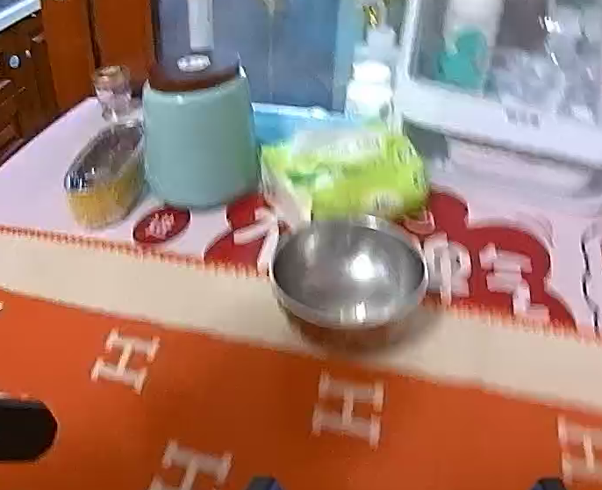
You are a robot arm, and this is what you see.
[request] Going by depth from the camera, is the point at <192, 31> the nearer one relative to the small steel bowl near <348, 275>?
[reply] no
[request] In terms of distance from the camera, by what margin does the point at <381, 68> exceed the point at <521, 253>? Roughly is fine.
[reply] 8 centimeters
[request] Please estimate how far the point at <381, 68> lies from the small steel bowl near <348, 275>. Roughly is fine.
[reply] 27 centimeters
